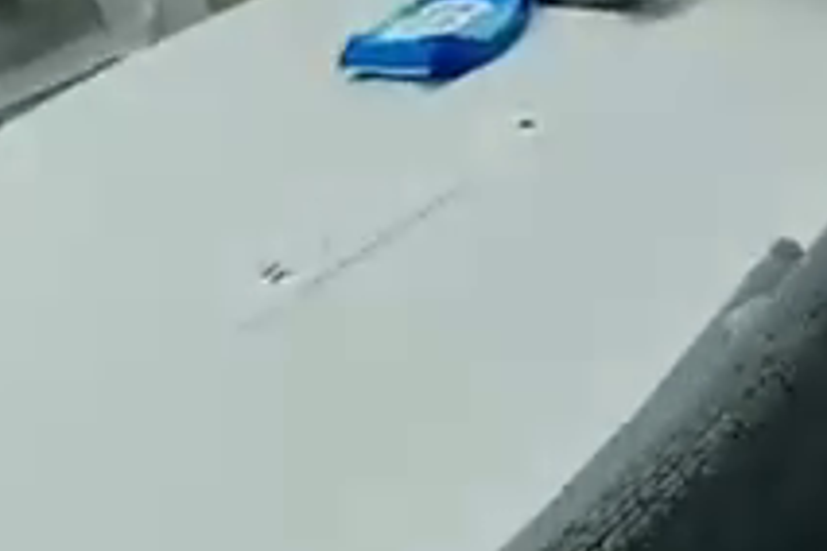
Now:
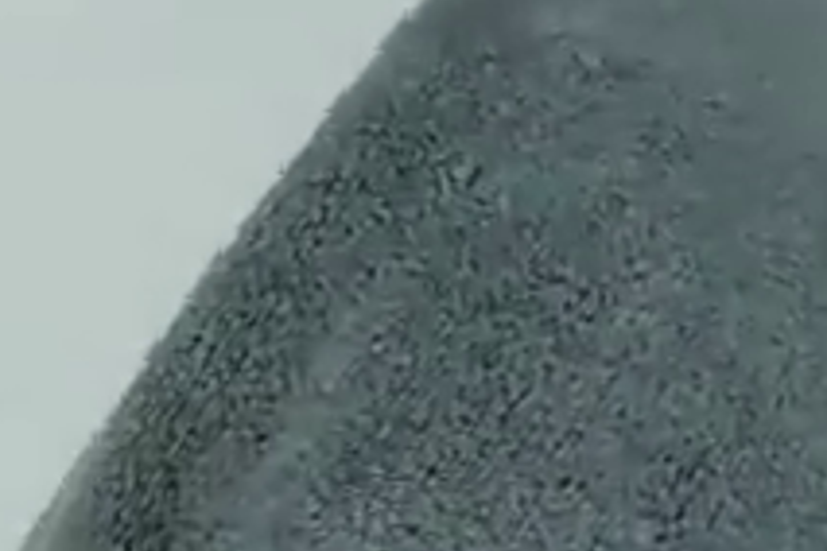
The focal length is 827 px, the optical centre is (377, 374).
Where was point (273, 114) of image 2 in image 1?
hidden
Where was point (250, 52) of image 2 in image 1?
[587, 450]
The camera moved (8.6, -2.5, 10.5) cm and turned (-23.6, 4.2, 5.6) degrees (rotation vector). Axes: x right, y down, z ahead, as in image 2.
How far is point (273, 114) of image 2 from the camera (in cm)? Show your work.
Same point in image 1: hidden, so can't triangulate
Estimated depth ≈ 18.4 cm
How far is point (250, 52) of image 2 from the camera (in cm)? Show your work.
Same point in image 1: (587, 450)
Lens distortion: too large to triangulate
Estimated depth ≈ 19.5 cm
